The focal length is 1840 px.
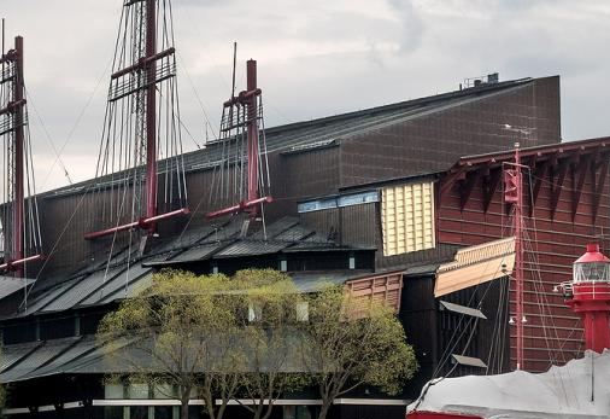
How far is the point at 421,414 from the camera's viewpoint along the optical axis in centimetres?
7757

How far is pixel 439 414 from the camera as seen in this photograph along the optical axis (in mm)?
76987

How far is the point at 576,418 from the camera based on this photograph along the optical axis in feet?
264

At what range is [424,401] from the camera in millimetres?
78150

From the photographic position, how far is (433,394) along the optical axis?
78.0m

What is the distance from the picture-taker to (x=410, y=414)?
259 feet
